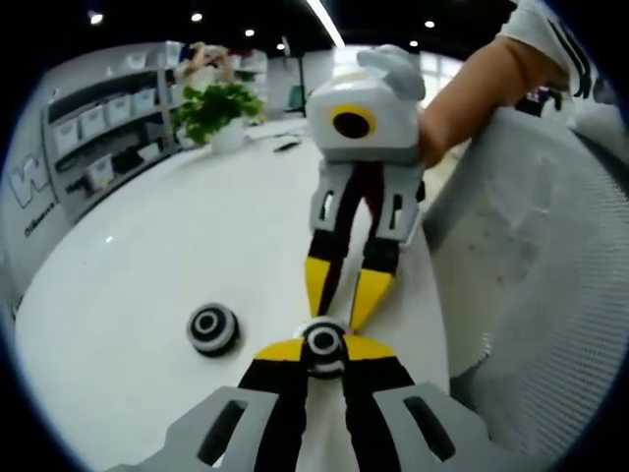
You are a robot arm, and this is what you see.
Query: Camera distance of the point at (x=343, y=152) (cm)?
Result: roughly 13.0 centimeters
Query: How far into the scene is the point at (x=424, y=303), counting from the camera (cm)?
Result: roughly 15.8 centimeters
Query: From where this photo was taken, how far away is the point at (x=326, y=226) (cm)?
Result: roughly 15.4 centimeters
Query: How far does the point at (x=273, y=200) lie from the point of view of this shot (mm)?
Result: roughly 319 millimeters
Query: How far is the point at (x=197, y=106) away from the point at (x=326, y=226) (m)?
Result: roughly 0.724 meters
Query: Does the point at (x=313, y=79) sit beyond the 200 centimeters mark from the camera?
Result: yes
